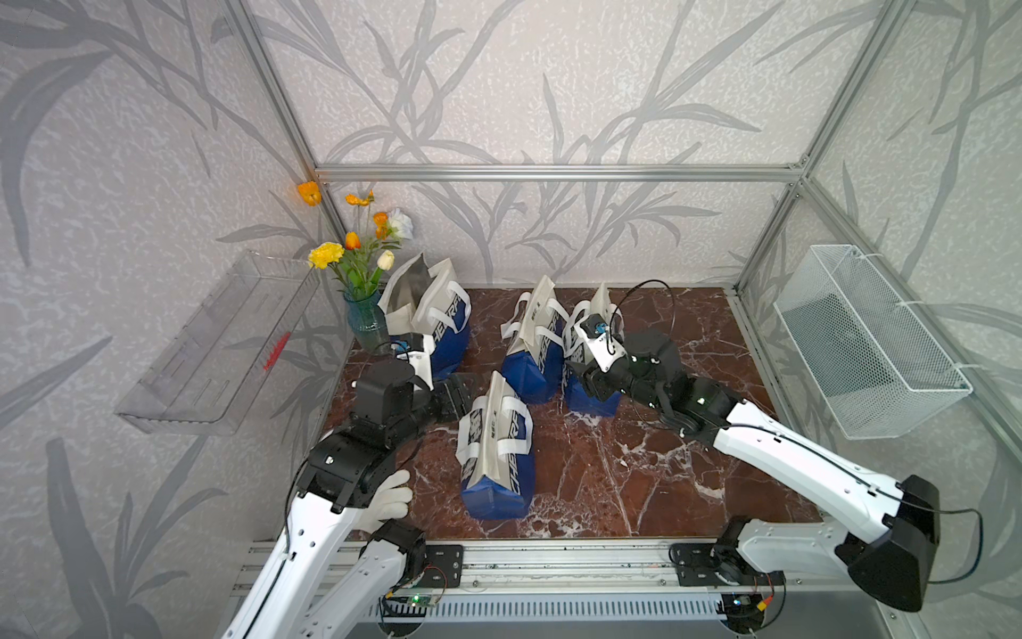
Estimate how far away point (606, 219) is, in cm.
109.7
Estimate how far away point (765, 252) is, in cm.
113.2
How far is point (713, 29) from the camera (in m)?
0.762
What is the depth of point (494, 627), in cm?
70.1
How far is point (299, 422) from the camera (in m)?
0.938
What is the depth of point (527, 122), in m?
0.893
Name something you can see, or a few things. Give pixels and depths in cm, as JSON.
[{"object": "artificial flower bouquet", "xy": [358, 264], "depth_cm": 93.2}, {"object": "white wire basket", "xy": [892, 384], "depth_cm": 60.9}, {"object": "red item on shelf", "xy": [275, 353], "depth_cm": 68.4}, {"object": "blue glass vase", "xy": [367, 319], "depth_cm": 98.9}]
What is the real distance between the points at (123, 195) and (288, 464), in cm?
61.8
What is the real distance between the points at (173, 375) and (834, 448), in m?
1.295
